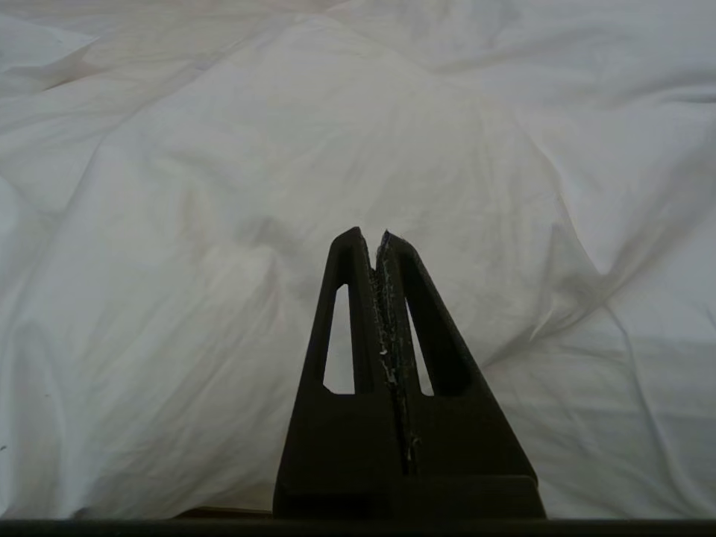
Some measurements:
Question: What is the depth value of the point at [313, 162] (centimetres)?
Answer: 24.2 cm

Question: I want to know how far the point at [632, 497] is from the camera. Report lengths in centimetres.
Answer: 40.0 cm

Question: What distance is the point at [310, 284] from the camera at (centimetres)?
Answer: 24.1 cm

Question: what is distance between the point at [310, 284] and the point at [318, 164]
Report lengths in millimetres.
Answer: 61 mm

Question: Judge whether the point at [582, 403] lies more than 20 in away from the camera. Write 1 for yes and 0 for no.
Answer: 0

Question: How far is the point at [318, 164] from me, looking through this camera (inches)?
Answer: 9.6 in

